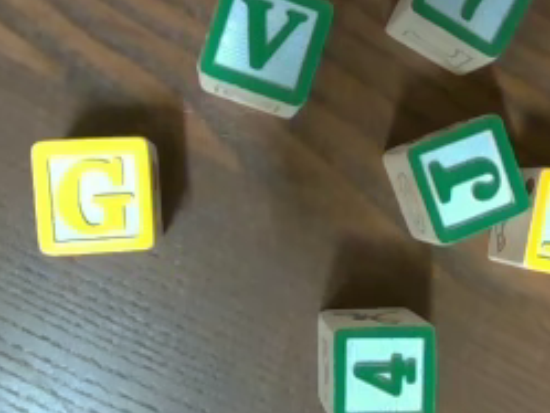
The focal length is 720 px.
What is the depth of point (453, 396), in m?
0.243
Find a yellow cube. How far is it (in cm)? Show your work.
Pixel: (96, 173)
Edges: (36, 199), (155, 191)
Size in the image = √((155 − 36)² + (199 − 191)²) = 119 px
Real size ≈ 3.1 cm
Depth = focal length × real size ÷ size in the image = 720 × 3.1 ÷ 119 = 18.8 cm
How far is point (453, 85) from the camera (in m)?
0.234
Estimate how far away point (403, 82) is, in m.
0.231
